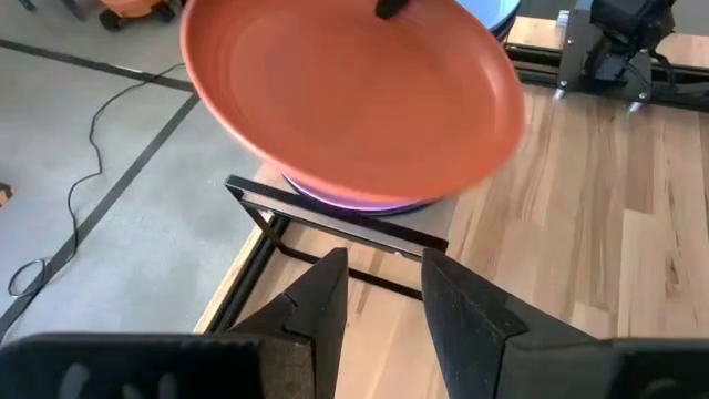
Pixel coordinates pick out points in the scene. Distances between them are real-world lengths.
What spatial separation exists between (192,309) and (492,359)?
1486 mm

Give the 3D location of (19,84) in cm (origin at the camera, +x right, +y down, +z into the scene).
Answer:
(-216.5, -75.5, 228.1)

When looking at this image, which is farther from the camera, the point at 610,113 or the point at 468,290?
the point at 610,113

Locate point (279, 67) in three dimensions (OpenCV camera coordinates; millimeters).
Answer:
(-46, -81, 214)

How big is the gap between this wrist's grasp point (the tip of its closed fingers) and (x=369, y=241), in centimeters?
19.8

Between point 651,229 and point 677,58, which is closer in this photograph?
point 651,229

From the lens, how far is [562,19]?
0.658 m

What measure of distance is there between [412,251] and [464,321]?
0.214m

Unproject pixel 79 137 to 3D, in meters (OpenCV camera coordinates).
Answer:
(-1.522, -0.353, 1.945)

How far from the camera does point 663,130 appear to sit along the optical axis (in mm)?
517

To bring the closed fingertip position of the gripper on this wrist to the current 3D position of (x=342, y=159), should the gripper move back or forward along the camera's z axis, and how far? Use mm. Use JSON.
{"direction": "forward", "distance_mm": 74}

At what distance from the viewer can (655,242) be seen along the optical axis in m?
0.431

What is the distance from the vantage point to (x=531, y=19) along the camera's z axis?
0.676 metres

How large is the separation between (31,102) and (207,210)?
1.581 m

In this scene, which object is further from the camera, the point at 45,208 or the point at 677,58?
the point at 45,208

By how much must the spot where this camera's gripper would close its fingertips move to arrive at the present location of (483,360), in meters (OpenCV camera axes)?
(0.014, 0.011, -0.042)

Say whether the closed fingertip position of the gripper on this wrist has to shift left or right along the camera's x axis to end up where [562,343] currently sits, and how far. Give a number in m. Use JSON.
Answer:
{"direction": "right", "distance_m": 0.020}

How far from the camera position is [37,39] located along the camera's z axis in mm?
2554

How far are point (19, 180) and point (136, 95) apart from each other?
2.377ft

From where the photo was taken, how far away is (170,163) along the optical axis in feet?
5.790

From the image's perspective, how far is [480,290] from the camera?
0.076 m

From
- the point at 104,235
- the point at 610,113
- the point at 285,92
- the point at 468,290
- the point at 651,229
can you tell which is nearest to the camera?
the point at 468,290

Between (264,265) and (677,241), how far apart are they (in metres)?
0.511

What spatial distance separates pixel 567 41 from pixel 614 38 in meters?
0.115

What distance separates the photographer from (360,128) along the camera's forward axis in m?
0.209

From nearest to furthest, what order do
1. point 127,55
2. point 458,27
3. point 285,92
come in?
point 285,92 < point 458,27 < point 127,55

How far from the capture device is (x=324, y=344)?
6.4 centimetres
